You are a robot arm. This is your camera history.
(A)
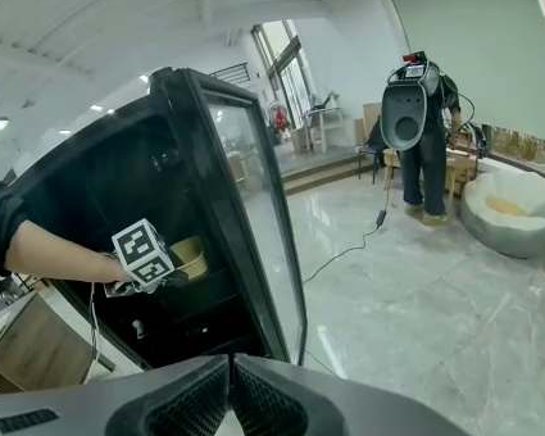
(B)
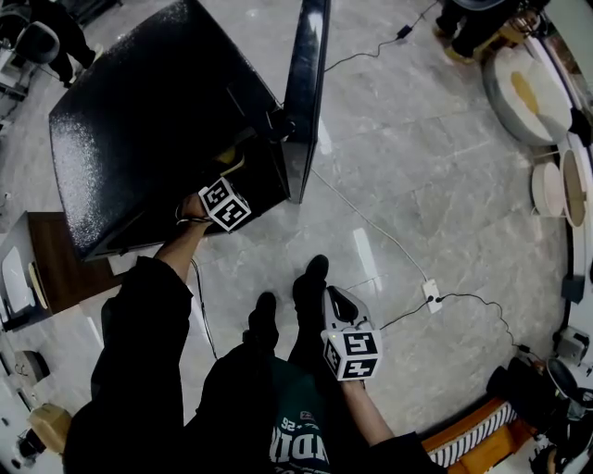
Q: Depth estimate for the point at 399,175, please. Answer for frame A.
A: 264.2 cm
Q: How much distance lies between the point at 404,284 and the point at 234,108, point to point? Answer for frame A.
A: 126.1 cm
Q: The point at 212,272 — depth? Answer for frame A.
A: 45.1 cm
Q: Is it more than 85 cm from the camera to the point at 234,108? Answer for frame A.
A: no
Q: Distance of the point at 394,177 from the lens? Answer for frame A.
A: 258.6 cm
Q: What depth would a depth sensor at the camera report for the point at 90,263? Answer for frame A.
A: 21.8 cm
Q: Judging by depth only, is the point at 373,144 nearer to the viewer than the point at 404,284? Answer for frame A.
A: no
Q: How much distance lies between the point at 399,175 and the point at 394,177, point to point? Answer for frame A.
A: 14.4 cm
